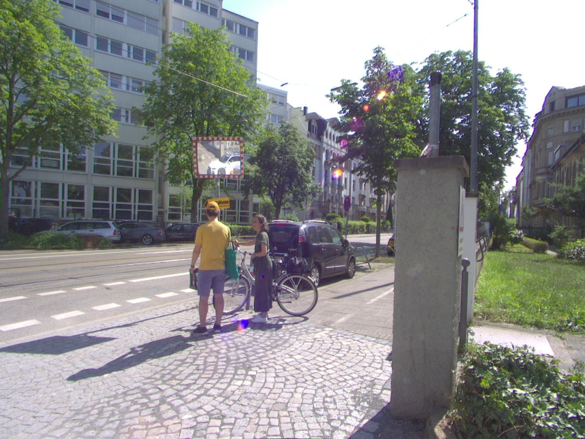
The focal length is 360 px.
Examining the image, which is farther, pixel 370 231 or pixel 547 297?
pixel 370 231

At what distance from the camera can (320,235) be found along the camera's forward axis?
30.4 ft

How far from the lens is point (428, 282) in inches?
395

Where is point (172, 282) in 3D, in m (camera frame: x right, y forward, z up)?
(-3.13, 9.24, -1.56)

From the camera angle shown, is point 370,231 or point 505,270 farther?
point 370,231

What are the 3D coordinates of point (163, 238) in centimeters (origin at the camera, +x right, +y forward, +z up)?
(-848, 2341, -120)

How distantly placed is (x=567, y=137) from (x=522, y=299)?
50.5m

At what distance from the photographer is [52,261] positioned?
1245 centimetres

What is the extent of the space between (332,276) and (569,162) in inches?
1269

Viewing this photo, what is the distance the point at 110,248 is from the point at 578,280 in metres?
19.8

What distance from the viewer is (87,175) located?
30113 millimetres

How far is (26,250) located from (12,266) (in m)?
6.55

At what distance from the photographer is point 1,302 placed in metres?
6.47

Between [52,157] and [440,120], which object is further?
[52,157]

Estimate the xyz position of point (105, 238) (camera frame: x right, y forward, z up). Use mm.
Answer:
(-10157, 19343, -1000)

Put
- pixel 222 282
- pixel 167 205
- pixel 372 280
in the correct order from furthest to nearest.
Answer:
1. pixel 167 205
2. pixel 372 280
3. pixel 222 282

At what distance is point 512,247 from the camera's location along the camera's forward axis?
89.3 ft

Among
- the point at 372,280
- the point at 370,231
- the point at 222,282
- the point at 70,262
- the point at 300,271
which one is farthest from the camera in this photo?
the point at 370,231

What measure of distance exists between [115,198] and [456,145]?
91.8ft

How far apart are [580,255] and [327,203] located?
45745mm

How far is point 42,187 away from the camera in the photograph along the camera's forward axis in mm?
28399

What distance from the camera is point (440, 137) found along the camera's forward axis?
295cm

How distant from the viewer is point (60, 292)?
7.47m
